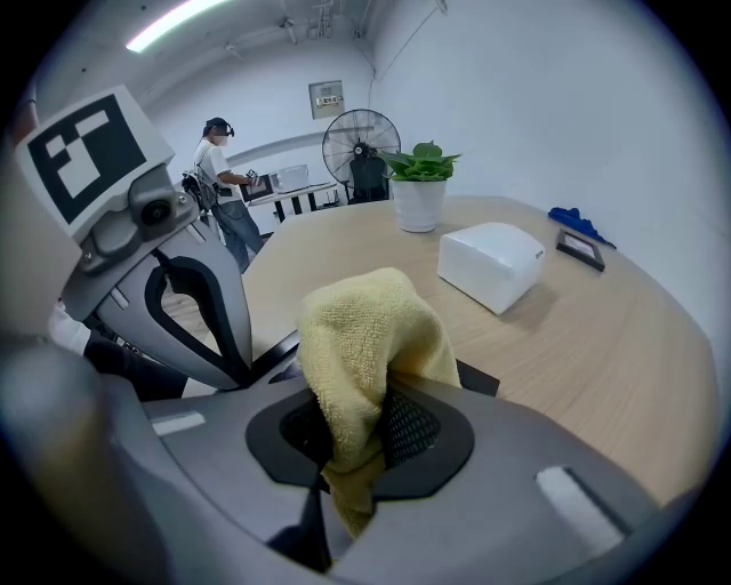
From the camera's viewpoint, the farther of the white box at <493, 266> and the fan at <360, 143> is the fan.
From where the picture was taken, the potted plant at <419, 189> is about 0.263 metres away.
The estimated depth of the yellow cloth at <371, 333> from the camera is 0.080 metres.
The range from the camera to point <312, 280> is 0.226 metres.
Along the viewing axis, point <296, 216> lies beyond point <444, 367> by 0.461 metres.
The estimated distance from the potted plant at <419, 189> to point <243, 277> is 0.336 metres.
